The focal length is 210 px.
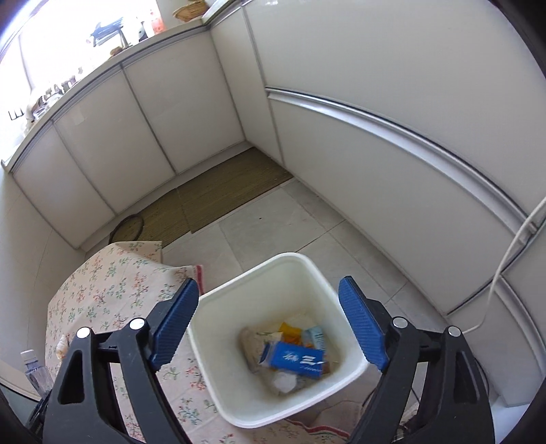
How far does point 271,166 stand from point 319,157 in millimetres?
456

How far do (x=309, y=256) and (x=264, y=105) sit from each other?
51.7 cm

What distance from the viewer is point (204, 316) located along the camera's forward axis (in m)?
0.320

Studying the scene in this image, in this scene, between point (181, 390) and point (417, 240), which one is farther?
point (417, 240)

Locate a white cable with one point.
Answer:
(501,264)

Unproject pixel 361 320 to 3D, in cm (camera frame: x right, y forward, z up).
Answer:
(4.1, 8.0, -4.2)

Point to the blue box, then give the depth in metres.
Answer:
[297, 362], 0.360 metres

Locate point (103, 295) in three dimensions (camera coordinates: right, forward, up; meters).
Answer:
(-0.385, 0.358, -0.161)

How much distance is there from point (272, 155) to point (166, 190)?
59.1cm

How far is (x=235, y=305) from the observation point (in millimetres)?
345

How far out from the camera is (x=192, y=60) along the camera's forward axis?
648 mm

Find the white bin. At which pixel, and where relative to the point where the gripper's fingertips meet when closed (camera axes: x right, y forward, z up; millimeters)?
[307,270], offset (57, 188, -31)

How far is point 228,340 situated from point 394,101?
52.3cm

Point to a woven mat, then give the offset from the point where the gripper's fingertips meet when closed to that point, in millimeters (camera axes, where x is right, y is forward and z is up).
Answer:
(218,195), offset (-226, 782, 175)

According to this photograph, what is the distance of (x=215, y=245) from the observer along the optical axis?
0.731 meters

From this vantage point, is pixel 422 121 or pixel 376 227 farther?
pixel 376 227

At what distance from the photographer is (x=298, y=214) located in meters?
0.740

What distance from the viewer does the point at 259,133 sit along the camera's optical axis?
816 mm

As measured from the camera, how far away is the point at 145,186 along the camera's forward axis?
90.9 cm

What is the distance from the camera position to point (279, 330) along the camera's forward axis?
0.472 m
